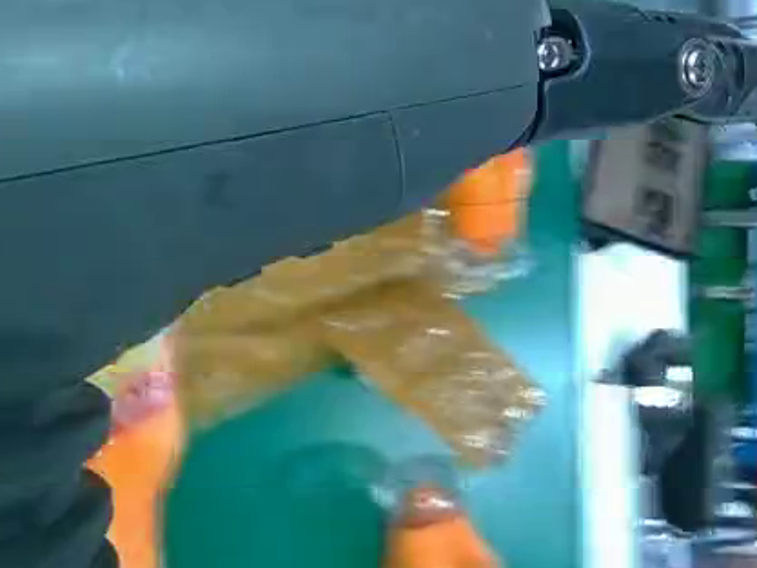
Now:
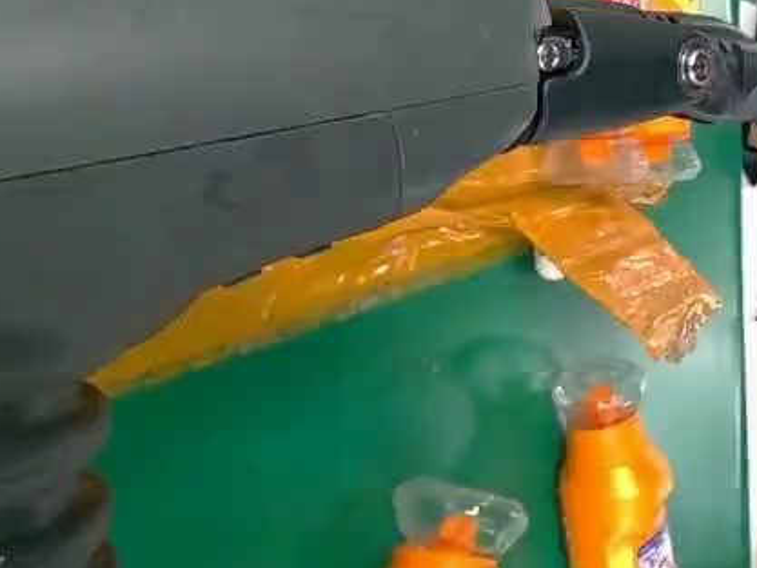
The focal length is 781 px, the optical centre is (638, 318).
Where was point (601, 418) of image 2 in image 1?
[419, 517]
